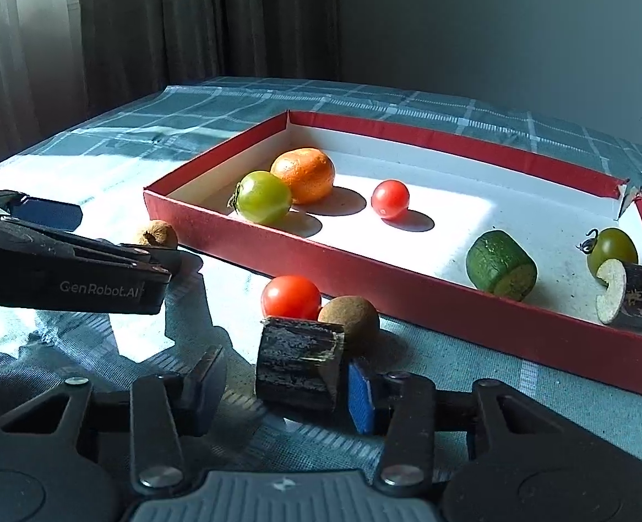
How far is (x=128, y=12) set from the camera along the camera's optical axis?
0.76 metres

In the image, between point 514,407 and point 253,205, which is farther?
point 253,205

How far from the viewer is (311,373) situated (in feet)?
0.41

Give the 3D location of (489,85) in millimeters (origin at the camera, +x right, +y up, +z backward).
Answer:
(479, 482, -1010)

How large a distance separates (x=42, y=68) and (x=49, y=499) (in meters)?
0.95

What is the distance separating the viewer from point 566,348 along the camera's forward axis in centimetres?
15.3

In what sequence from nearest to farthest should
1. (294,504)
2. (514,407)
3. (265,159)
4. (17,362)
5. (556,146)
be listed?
(294,504), (514,407), (17,362), (265,159), (556,146)

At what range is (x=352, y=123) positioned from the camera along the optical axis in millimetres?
348

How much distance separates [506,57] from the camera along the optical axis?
937 millimetres

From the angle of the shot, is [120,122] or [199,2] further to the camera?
[199,2]

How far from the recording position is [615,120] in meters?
0.81

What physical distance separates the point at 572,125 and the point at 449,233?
426mm

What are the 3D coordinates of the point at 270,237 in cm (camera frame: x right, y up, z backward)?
(-2.5, 1.1, -20.0)

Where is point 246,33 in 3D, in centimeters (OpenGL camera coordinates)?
(-18.2, 59.2, -94.3)

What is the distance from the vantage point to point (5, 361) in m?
0.16

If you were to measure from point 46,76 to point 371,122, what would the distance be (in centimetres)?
76.9

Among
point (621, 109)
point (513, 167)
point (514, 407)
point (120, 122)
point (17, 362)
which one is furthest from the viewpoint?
point (621, 109)

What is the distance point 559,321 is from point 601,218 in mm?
189

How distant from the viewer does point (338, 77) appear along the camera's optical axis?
1.30 metres

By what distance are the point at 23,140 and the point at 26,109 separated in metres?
0.07

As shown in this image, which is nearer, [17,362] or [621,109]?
[17,362]

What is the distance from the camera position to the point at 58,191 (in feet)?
1.04

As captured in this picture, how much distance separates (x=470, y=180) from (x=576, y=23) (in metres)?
0.86
